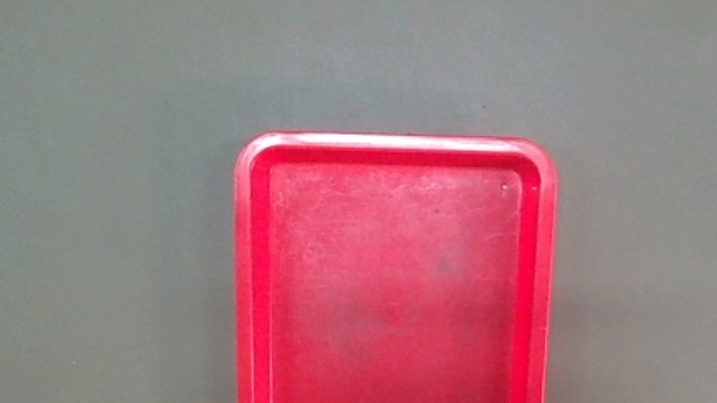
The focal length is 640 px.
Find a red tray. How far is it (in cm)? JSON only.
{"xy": [395, 254], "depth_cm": 55.6}
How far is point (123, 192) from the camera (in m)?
0.55
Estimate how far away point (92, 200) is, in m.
0.55
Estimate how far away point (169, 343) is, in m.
0.57
